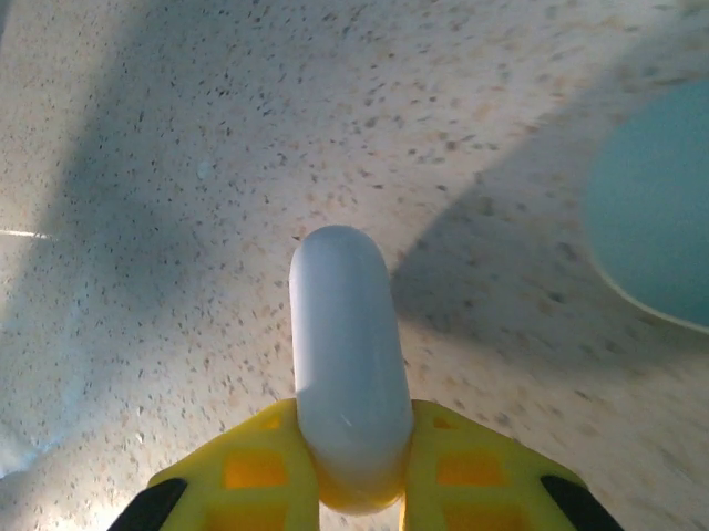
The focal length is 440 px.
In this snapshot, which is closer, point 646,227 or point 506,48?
point 646,227

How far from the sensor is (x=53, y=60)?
287 millimetres

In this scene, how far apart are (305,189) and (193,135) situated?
2.91 inches

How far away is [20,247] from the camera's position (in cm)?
28.9

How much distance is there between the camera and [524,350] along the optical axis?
10.2 centimetres

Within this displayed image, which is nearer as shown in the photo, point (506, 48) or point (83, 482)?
point (506, 48)

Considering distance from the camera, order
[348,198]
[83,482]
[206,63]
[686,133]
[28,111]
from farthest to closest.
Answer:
[28,111]
[83,482]
[206,63]
[348,198]
[686,133]

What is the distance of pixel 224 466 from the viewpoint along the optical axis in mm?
66

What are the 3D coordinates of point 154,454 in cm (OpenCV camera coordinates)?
(-8.5, 7.7, 18.1)

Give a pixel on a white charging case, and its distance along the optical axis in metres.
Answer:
[342, 333], 0.079 metres

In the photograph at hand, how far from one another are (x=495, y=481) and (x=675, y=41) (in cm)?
9.6

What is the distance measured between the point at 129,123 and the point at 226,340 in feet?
0.447

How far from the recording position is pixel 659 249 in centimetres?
6.8

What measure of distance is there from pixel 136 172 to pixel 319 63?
0.116 meters

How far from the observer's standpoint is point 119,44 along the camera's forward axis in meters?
0.236

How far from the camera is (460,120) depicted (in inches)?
4.60

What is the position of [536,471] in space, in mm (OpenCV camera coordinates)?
(27, 30, 63)

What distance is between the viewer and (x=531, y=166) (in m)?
0.105
